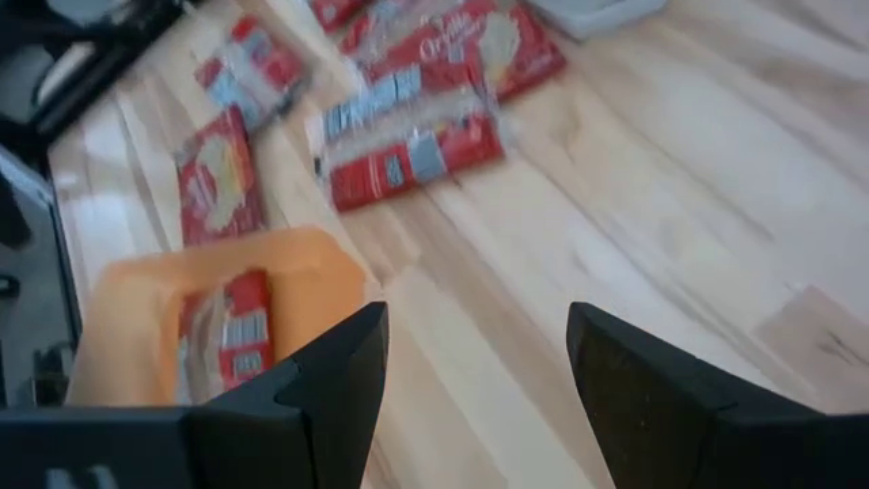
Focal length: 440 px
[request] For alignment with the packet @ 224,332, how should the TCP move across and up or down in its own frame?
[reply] 18.7 centimeters left, 13.4 centimeters down
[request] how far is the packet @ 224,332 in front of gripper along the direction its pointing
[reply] around 21.6 centimeters
